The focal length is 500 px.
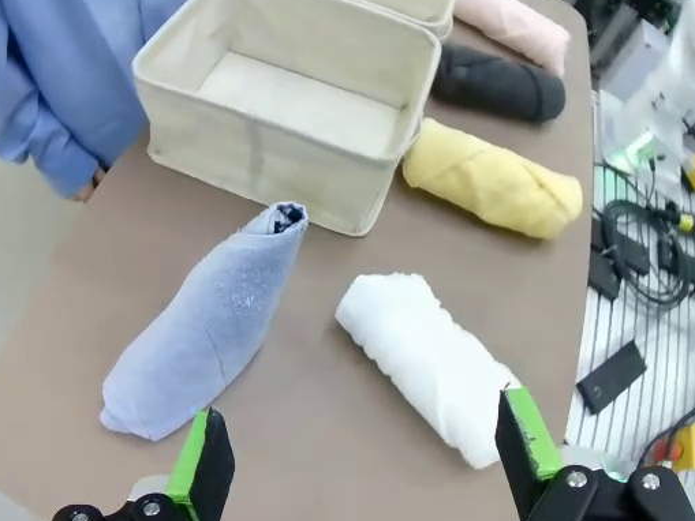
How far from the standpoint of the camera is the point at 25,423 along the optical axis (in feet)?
1.273

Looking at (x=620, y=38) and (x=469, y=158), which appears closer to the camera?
(x=469, y=158)

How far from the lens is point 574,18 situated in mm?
897

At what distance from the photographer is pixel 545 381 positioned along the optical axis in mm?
524

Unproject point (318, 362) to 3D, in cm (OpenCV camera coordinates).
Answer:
(-2.8, 10.1, 48.2)

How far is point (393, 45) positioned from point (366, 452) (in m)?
0.456

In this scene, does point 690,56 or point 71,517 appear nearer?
point 71,517

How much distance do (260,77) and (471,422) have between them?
0.493 metres

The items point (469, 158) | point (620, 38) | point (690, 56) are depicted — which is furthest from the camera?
point (620, 38)

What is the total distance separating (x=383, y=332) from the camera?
0.443 metres

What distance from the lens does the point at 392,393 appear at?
1.586 feet

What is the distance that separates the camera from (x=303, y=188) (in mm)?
503

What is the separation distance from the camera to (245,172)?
51.5 cm

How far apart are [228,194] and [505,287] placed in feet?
1.110

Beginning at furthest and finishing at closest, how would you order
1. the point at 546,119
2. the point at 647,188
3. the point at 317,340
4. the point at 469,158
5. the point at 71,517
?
the point at 647,188, the point at 546,119, the point at 469,158, the point at 317,340, the point at 71,517

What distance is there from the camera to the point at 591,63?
2310 mm

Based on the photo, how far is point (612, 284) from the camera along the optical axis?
2.526ft

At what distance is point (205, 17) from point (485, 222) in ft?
1.398

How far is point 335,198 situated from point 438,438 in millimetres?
267

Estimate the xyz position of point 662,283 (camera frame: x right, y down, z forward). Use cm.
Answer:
(61.0, 4.0, 81.8)

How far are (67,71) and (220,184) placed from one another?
0.953ft

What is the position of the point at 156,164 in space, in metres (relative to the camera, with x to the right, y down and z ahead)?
(-0.220, -0.113, 0.537)

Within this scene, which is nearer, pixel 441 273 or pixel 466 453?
pixel 466 453
